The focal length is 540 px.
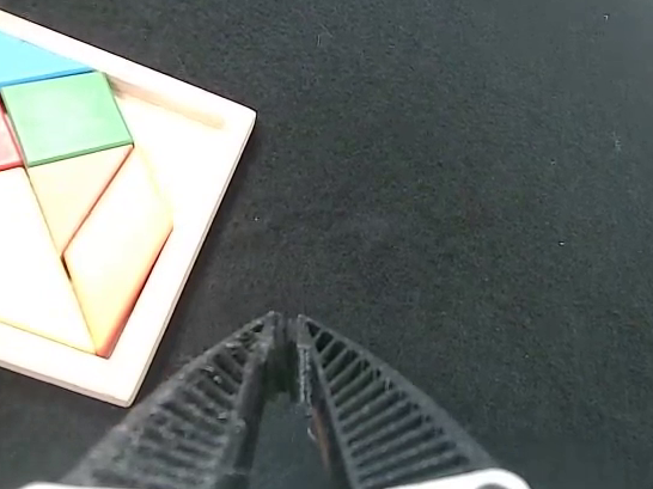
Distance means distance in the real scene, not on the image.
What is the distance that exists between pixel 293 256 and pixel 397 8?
164mm

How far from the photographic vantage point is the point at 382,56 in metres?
0.264

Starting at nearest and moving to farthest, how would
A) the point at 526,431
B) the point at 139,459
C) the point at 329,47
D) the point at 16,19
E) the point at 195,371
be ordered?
the point at 139,459
the point at 195,371
the point at 526,431
the point at 16,19
the point at 329,47

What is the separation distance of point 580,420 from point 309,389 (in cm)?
12.4

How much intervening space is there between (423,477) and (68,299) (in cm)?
13.0

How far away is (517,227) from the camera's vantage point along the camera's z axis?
0.229m

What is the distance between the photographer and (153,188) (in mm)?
197

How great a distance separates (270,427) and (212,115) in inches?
4.80

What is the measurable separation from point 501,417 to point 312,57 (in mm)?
175

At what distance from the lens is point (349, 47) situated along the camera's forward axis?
262 millimetres

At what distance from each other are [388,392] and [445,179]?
5.80 inches

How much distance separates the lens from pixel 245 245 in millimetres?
196

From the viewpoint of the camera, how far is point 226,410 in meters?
0.098

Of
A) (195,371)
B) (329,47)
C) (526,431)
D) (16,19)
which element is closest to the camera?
(195,371)

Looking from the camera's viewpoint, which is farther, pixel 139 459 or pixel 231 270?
pixel 231 270

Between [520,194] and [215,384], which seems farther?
[520,194]

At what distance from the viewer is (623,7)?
1.116 feet

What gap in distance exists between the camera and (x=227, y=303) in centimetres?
18.3

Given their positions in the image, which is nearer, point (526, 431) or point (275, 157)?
point (526, 431)

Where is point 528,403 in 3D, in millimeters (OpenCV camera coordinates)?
(72, 57, 190)

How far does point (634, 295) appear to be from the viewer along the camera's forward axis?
0.739 ft

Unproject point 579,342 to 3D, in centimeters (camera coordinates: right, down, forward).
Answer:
(9.9, 3.8, 20.8)

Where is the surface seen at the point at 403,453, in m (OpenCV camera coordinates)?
(0.013, 0.034, 0.088)
